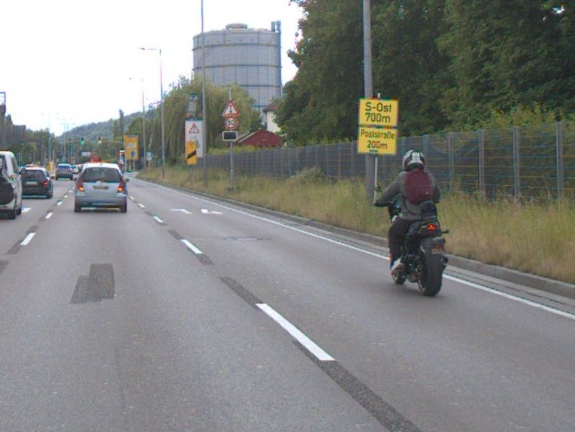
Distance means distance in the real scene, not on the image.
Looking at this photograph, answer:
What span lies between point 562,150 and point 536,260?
7.91 metres

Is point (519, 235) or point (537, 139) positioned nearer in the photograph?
point (519, 235)

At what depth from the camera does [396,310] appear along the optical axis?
43.8 ft

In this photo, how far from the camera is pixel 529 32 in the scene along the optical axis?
133ft

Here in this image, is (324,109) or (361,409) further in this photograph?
(324,109)

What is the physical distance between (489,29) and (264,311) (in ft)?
101

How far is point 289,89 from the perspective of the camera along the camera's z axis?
79.4 metres

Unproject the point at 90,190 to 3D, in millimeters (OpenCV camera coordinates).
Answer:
(-6331, -763, 38788)

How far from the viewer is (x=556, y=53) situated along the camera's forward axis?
39509mm

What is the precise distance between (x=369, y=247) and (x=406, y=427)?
16657 mm

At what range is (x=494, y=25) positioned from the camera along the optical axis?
4098 cm

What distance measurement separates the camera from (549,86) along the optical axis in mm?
38212

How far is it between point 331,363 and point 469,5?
3483cm

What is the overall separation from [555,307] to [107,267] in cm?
721

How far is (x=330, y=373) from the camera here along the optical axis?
933cm

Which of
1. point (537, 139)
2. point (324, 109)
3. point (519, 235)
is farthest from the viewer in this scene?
point (324, 109)

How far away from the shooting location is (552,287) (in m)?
15.9

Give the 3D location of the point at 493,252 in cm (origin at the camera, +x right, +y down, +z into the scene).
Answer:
(303, 51, 1862)

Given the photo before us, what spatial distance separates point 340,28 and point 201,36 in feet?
29.1

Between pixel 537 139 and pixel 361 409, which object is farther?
pixel 537 139

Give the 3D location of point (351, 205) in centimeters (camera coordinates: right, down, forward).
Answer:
(152, -24, 2982)

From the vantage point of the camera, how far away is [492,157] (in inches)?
1247

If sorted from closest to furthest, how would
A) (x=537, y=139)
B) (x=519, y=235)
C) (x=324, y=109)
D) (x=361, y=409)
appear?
1. (x=361, y=409)
2. (x=519, y=235)
3. (x=537, y=139)
4. (x=324, y=109)
